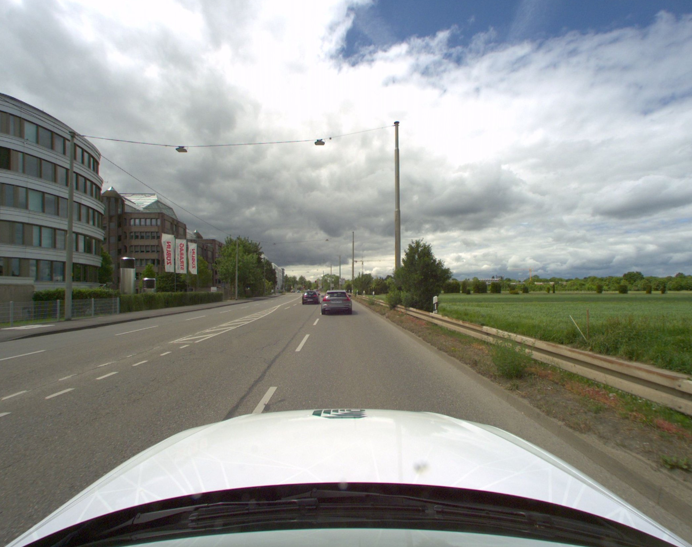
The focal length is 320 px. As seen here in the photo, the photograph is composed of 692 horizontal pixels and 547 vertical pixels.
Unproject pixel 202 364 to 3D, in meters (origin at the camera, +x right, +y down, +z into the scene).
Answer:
(-3.03, 1.89, 6.61)

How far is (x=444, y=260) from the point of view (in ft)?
45.2

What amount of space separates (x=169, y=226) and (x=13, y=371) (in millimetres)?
78129

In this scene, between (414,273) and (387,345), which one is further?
(414,273)

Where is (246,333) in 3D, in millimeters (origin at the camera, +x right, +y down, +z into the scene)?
(-3579, 2113, 11350)

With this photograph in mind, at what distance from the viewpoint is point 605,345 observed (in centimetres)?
1184

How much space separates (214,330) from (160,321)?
7.21 m

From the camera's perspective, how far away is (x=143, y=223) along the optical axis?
7040 cm

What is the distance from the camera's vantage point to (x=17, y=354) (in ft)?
27.2

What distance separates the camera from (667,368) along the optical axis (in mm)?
9552

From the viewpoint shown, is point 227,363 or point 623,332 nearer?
point 227,363

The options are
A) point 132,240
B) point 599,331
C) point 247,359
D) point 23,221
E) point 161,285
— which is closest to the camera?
point 247,359

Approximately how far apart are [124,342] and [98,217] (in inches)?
1652

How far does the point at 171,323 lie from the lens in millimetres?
16005

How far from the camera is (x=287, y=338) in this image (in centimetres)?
1000

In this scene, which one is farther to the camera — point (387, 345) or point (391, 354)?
point (387, 345)

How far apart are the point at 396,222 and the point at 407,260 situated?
4317 mm

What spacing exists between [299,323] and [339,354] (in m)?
6.96

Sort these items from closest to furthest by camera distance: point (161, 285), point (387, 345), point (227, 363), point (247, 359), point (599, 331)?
1. point (227, 363)
2. point (247, 359)
3. point (387, 345)
4. point (599, 331)
5. point (161, 285)

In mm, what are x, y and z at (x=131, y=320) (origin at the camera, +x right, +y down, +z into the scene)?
(-12337, 2678, 17957)

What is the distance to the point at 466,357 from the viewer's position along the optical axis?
238 inches

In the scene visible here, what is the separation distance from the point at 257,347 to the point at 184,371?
8.46 feet

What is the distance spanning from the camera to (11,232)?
3021 centimetres
